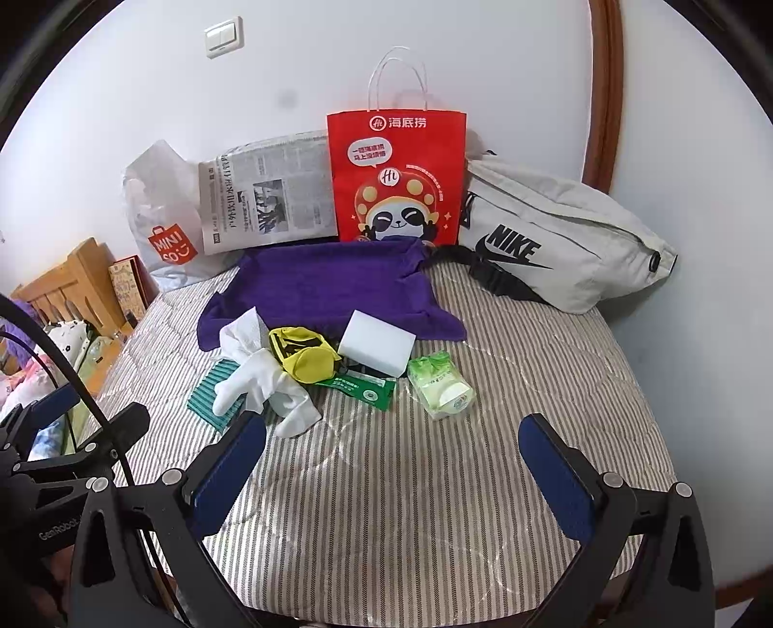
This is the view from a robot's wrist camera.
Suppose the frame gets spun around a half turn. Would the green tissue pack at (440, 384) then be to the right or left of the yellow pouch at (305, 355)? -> Left.
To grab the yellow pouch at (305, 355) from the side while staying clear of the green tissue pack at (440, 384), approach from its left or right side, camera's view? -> Left.
